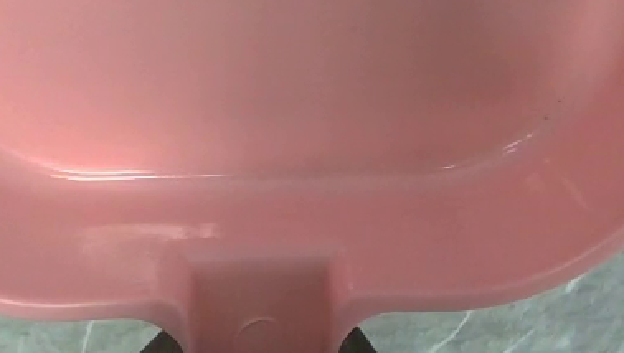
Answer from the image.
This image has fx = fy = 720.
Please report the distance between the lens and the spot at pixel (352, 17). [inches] roughly 4.7 inches
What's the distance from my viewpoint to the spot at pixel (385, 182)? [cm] roughly 13.2 centimetres
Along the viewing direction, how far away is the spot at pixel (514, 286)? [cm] roughly 11.5 centimetres
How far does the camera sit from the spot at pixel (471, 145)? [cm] roughly 13.1 centimetres
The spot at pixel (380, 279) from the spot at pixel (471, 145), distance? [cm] roughly 3.1 centimetres
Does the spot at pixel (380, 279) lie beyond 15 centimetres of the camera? no
